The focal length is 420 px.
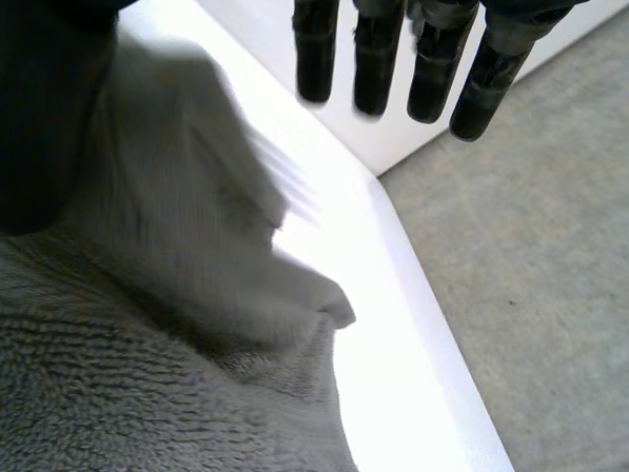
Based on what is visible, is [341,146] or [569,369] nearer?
[569,369]

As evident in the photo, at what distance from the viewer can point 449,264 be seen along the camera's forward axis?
2.304 ft

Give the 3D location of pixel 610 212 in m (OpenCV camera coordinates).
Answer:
(0.414, -0.033, 0.585)

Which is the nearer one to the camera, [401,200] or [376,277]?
[376,277]

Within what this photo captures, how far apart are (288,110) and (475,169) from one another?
0.371 m

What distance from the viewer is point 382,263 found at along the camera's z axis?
539 mm

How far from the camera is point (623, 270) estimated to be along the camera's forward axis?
549 millimetres

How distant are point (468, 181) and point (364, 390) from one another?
0.534m

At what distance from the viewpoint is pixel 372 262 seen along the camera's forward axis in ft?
1.651

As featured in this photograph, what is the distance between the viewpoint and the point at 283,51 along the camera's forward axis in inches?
22.86

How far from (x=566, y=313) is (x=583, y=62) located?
0.436m

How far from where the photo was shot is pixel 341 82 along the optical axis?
0.679 meters

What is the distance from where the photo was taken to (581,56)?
2.329 feet

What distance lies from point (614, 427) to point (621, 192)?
1.021ft

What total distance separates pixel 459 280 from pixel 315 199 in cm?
33.9

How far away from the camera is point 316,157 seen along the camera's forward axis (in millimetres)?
559

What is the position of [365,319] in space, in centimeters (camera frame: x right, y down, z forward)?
(4.7, 7.8, 39.1)

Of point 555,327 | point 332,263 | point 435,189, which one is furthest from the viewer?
point 435,189

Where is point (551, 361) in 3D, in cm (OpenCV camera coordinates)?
(31.4, 16.7, 55.5)

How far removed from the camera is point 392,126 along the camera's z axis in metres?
0.773

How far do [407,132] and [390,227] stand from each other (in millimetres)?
213

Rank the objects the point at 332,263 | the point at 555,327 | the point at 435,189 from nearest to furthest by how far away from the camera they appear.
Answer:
the point at 332,263
the point at 555,327
the point at 435,189
